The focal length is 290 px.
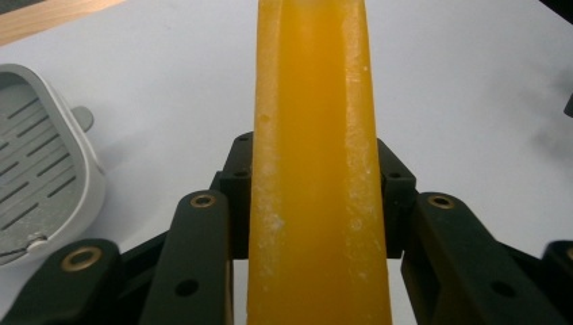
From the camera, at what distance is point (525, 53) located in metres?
0.339

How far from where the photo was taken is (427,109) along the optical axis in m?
0.285

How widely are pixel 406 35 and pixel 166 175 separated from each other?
11.23 inches

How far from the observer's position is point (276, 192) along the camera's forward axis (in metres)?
0.074

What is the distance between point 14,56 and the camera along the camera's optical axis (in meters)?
0.250

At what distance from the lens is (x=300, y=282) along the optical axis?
0.067 m

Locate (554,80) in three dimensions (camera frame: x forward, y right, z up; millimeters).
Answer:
(327, 301, 92)

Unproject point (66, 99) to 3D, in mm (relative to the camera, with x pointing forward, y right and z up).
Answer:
(241, -182, 52)

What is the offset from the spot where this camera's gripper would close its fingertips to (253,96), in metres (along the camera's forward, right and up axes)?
(0.157, -0.035, 0.055)

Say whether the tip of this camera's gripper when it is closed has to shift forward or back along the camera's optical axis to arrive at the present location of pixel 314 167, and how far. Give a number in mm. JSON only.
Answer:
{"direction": "back", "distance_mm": 33}

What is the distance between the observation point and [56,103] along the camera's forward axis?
0.589 feet

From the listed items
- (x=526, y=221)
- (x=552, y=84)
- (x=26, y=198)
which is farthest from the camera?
(x=552, y=84)

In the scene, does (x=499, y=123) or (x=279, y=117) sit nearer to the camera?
(x=279, y=117)

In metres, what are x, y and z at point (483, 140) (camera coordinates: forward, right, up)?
(0.280, 0.189, 0.022)

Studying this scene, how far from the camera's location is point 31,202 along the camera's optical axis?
0.578 ft

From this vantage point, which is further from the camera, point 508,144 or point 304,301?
point 508,144

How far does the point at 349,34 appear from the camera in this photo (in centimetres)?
8.5

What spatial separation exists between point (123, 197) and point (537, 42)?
47.3 centimetres

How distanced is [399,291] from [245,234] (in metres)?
0.176

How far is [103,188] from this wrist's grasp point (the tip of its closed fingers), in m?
0.141

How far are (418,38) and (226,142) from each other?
0.797 feet

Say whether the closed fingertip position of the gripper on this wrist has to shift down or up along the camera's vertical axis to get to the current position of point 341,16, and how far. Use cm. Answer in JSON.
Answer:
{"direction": "up", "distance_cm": 3.9}

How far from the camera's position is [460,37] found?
33.3cm

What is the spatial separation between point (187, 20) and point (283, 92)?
264 millimetres

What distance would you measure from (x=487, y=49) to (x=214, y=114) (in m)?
0.314

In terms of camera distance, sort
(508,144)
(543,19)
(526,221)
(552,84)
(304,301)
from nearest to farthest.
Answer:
(304,301), (526,221), (508,144), (552,84), (543,19)

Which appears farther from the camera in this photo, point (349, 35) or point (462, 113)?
point (462, 113)
